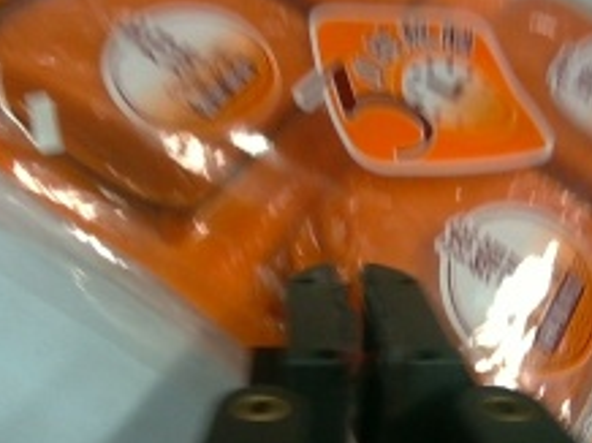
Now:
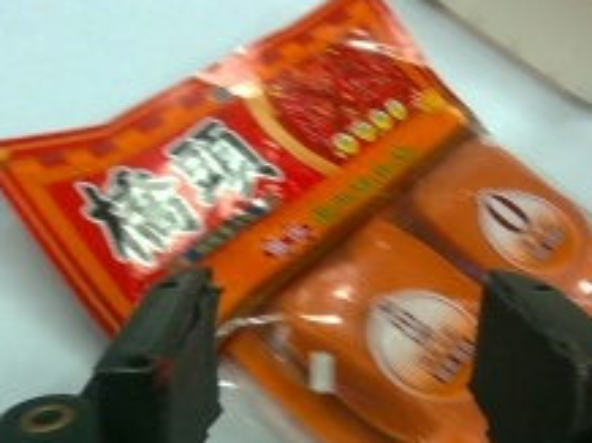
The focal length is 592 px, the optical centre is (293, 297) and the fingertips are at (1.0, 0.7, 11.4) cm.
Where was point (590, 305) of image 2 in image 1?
[440, 26]
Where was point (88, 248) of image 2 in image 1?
out of view
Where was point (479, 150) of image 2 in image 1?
out of view
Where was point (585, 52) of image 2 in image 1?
out of view
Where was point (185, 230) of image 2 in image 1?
out of view
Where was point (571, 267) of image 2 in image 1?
out of view
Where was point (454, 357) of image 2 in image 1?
[225, 85]
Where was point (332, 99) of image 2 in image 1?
out of view
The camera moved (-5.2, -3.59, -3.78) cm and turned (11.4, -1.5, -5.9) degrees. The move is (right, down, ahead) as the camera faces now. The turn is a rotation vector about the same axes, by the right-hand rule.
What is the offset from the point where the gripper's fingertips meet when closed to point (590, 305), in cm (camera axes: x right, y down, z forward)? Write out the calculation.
Match in image 1: (440, 26)
Lens distortion: small
Without the rotation = (440, 26) rotated by (-11.4, 1.5, 5.9) degrees = (466, 173)
Parallax in y = 173 - 305 = -132 px
Pixels from centre = 173 - 297 = -124 px
Depth = (focal length * move down - pixels from centre * move ahead) / parallax = (592 * (-3.59) - (-124) * (-3.78)) / (-132) = (-2125.28 - 468.72) / (-132) = -2594 / (-132) = 19.7 cm
Right of the camera = (x - centre x) * depth / focal length = (590 - 293) * 19.7 / 592 = 9.9 cm
Down from the camera = (y - centre y) * depth / focal length = (305 - 297) * 19.7 / 592 = 0.3 cm
Offset = (right, down, depth) - fingertips = (9.9, 0.3, 19.7) - (1.0, 0.7, 11.4) = (8.9, -0.4, 8.3) cm
Between the fingers? no
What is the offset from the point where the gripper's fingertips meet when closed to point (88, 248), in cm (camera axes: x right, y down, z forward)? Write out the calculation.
Match in image 1: out of view, so can't triangulate
Depth by eye: about 16.6 cm
Right of the camera = (x - centre x) * depth / focal length = (88 - 293) * 16.6 / 592 = -5.7 cm
Down from the camera = (y - centre y) * depth / focal length = (248 - 297) * 16.6 / 592 = -1.4 cm
Offset = (right, down, depth) - fingertips = (-5.7, -1.4, 16.6) - (1.0, 0.7, 11.4) = (-6.7, -2.1, 5.2) cm
Between the fingers? no
